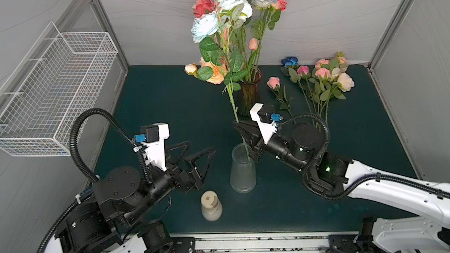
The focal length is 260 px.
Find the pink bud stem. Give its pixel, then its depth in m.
(252, 43), 0.902 m
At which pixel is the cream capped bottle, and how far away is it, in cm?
(212, 207), 73.6 cm
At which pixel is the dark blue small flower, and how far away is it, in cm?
(289, 60), 120.2 cm
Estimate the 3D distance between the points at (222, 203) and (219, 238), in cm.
9.7
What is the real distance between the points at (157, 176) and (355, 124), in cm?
82.0
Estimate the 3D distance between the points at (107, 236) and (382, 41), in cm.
121.5
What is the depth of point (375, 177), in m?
0.499
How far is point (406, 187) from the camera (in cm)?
47.3
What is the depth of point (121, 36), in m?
1.151
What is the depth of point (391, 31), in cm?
110.9
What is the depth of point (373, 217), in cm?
67.0
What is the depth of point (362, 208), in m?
0.833
